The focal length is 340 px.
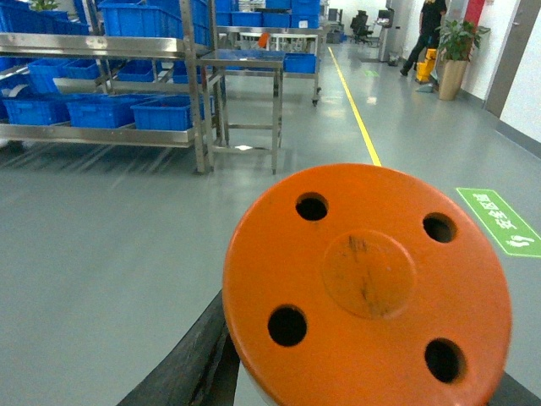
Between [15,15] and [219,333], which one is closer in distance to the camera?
[219,333]

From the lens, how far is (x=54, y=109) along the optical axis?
2310mm

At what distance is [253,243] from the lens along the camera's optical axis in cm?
8.3

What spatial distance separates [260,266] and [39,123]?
9.333ft

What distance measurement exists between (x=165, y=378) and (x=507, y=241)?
2.224m

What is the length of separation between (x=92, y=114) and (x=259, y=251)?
8.388 feet

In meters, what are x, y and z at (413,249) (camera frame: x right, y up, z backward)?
(0.034, -0.010, -0.083)

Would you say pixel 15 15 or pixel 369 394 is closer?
pixel 369 394

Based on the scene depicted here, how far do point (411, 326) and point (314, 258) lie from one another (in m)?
0.026

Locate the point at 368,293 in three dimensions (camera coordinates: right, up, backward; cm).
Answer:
(2.1, -1.9, -7.8)

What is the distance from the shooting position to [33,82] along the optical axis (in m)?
2.724

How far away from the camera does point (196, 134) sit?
2322mm

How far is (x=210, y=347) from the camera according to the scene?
0.251 ft

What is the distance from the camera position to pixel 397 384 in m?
0.069

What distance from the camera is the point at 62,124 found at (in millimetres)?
2301

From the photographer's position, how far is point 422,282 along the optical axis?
0.262ft

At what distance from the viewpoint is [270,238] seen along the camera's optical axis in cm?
8.4

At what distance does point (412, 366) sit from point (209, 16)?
2897 millimetres

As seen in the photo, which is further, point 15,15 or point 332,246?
point 15,15

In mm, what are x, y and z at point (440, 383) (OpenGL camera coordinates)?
(34, -35, -70)

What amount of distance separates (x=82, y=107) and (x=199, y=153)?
0.799 meters
